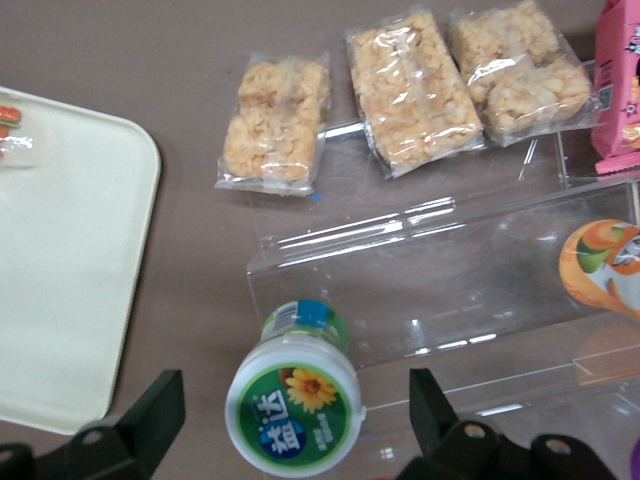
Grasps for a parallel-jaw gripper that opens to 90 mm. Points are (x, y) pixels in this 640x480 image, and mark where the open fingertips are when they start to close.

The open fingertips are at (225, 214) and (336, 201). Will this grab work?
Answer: No

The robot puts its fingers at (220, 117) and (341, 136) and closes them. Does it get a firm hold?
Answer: Yes

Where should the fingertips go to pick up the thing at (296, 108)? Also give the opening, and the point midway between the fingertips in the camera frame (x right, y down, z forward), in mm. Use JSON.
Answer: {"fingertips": [[223, 109], [342, 125]], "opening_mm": 89, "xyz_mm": [-31, -91, 283]}

